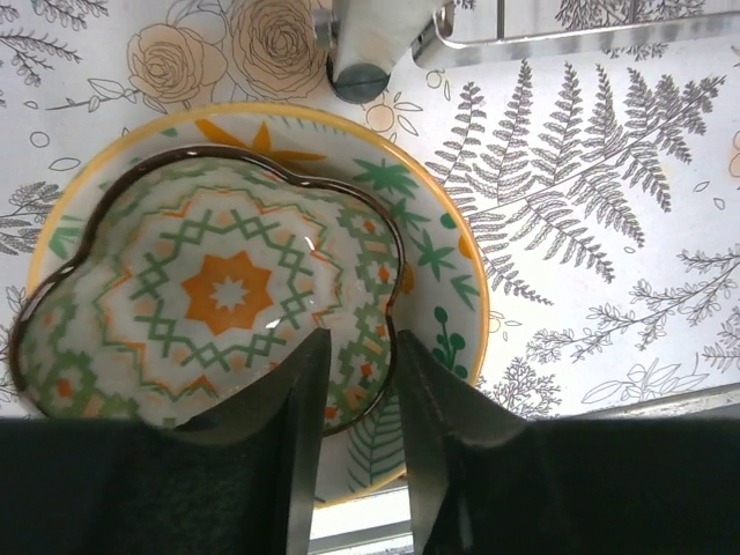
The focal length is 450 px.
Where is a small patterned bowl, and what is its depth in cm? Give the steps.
Pixel: (216, 254)
Opposite edges: (54, 272), (390, 305)
Apparent size = √((390 − 54)² + (305 − 272)²) = 338 px
Actual size ≈ 9.7 cm
Distance from the camera = focal length × actual size / apparent size = 450 × 9.7 / 338 = 12.9 cm
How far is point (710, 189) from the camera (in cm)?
19.1
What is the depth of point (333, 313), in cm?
13.7
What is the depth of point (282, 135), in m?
0.115
